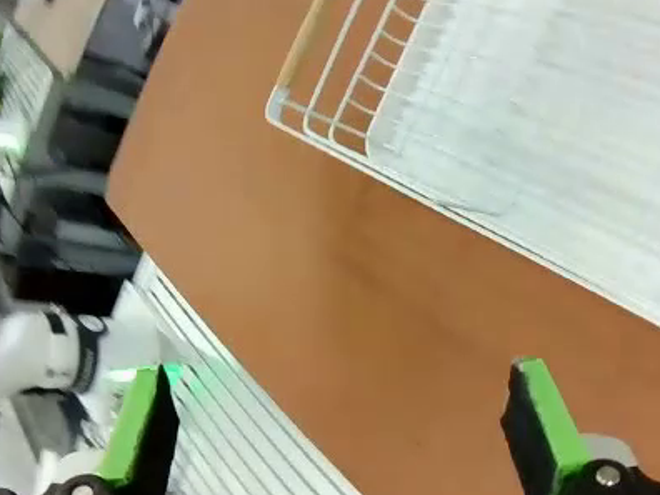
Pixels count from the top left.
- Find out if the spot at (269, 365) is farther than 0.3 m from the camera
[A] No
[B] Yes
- [B] Yes
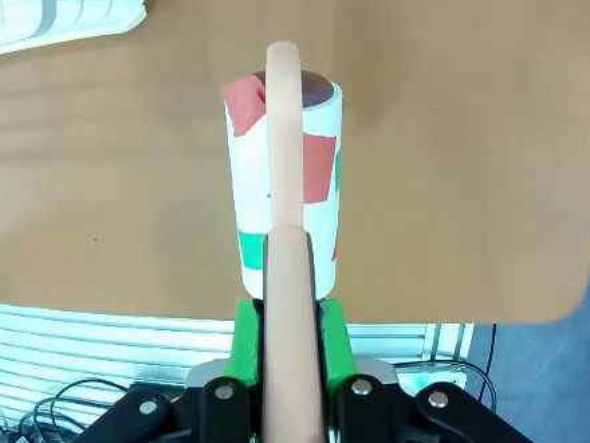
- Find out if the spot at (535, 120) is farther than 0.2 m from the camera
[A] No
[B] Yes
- [B] Yes
